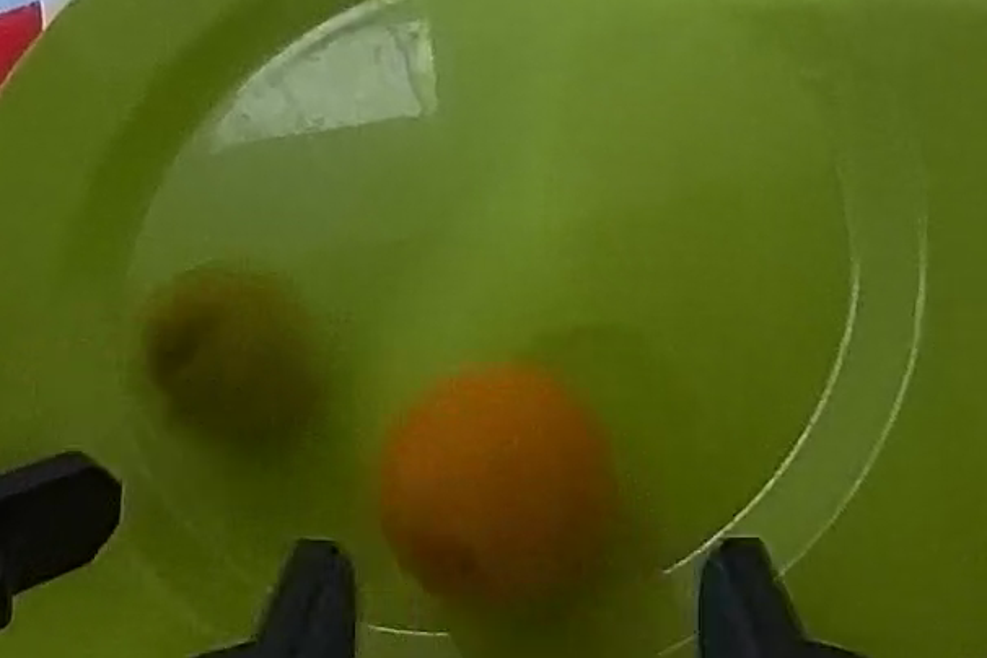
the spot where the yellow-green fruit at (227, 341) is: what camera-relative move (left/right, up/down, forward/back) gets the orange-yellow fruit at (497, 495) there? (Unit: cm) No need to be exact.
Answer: left 5 centimeters, then up 2 centimeters, then forward 4 centimeters
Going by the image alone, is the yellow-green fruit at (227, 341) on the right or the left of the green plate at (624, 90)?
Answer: left
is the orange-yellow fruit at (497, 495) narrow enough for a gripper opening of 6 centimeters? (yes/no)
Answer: yes
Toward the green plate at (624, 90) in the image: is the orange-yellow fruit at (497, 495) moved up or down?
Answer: up
